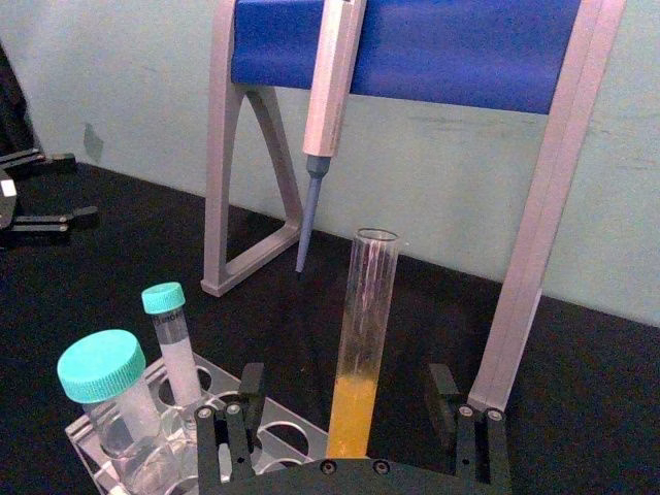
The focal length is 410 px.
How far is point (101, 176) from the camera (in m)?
0.73
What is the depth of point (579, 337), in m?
0.36
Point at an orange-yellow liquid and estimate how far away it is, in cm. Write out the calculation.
Position in the image: (354, 397)
Opposite edges: (331, 415), (370, 420)
Size in the image = √((370 − 331)² + (420 − 415)²) = 39 px
True size ≈ 1.7 cm
Distance = focal length × true size ÷ size in the image = 410 × 1.7 ÷ 39 = 17.9 cm
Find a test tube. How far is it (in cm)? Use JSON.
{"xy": [374, 253], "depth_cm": 14.7}
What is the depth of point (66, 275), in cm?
45.8
